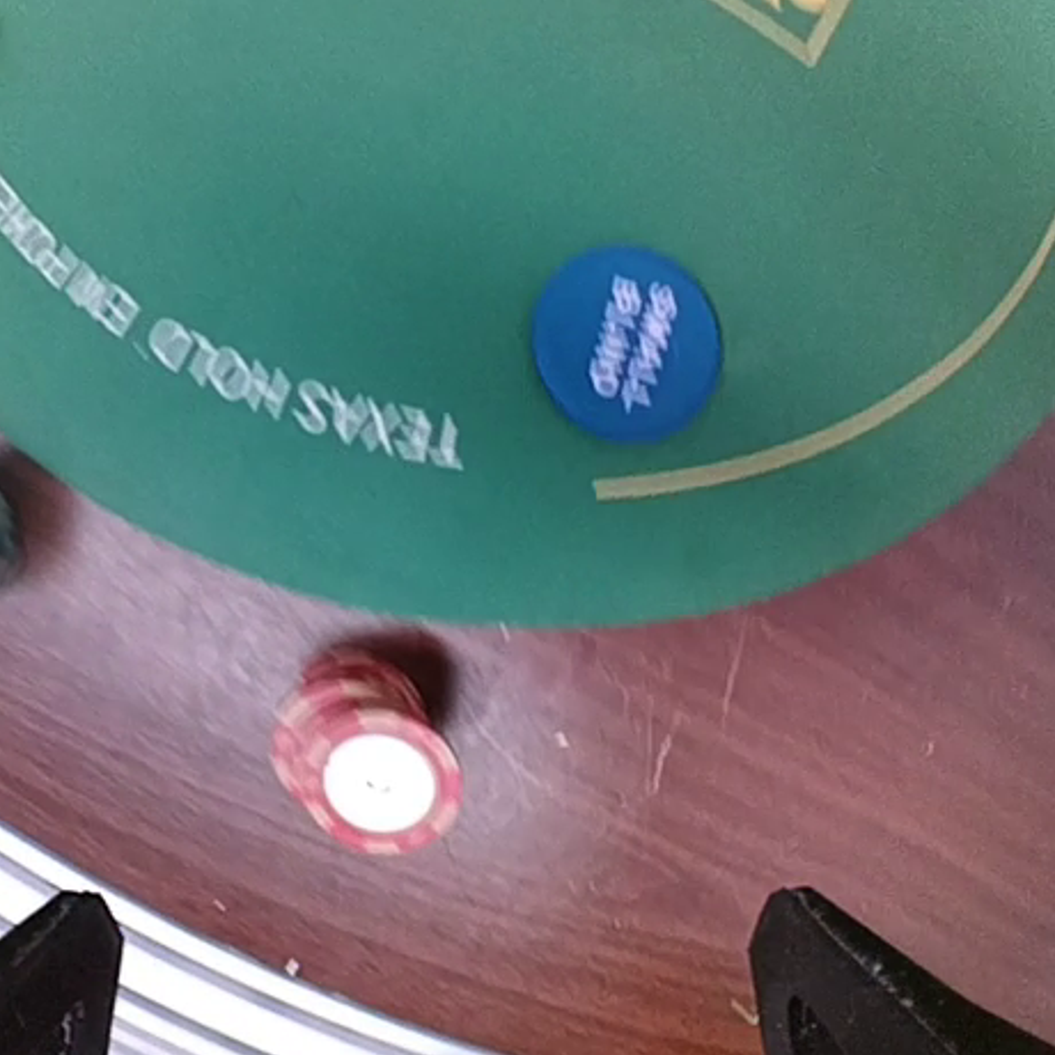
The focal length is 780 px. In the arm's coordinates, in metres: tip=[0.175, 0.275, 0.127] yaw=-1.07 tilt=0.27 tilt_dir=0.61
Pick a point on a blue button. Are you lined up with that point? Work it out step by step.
Blue button: pixel (629, 347)
Going straight down, the gripper lands at: (448, 674)
Error right in the picture ≈ 0.048 m
Error up in the picture ≈ 0.087 m
Picture right, in the arm's axes = (cos(yaw), sin(yaw)) = (cos(-1.07), sin(-1.07)) = (0.480, -0.877)
Picture up, in the arm's axes = (-sin(yaw), cos(yaw)) = (0.877, 0.480)
Move = error right × picture right + error up × picture up = 0.048 × (0.480, -0.877) + 0.087 × (0.877, 0.480) = (0.099, 0.000) m
New position = tip + move = (0.175, 0.275) + (0.099, 0.000) = (0.274, 0.275) m
Length of the move = √(0.099² + 0.000²) = 0.099 m
Lined up (within 0.02 m)? 0.099 ≥ 0.02, so no
